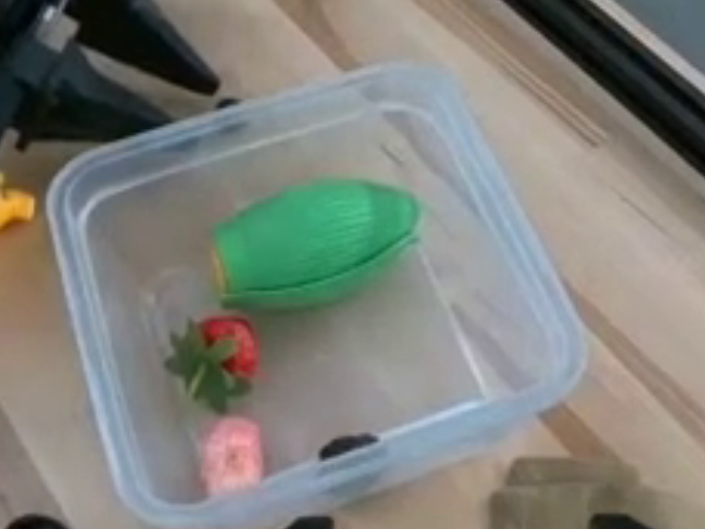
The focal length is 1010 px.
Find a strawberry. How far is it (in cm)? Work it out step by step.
Pixel: (217, 357)
Edge pixels: (186, 389), (249, 325)
Span in pixels = √((249 - 186)² + (389 - 325)²) = 90 px
True span ≈ 3.7 cm
Distance = focal length · true span / span in pixels = 1010 · 3.7 / 90 = 41.5 cm
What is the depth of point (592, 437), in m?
0.404
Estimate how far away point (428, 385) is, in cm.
41.8
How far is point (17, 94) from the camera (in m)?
0.405
